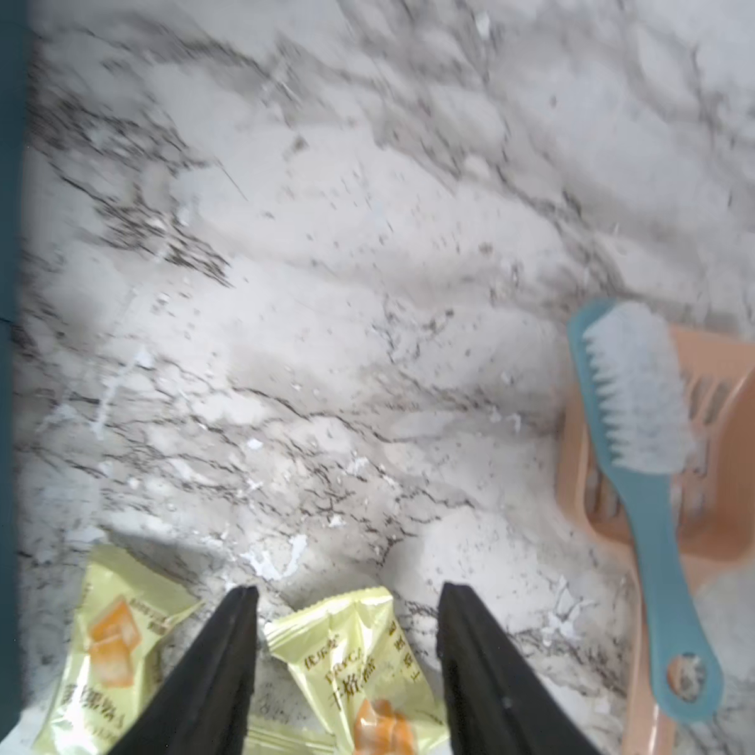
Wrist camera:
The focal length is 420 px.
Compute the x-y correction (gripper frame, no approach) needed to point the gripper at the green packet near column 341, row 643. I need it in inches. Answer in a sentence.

Centering the claw on the green packet near column 341, row 643 means moving it 0.0 inches right and 2.7 inches down.

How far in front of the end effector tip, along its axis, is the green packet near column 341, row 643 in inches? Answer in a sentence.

Along where the gripper points, the separation between its tips and the green packet near column 341, row 643 is 1.5 inches.

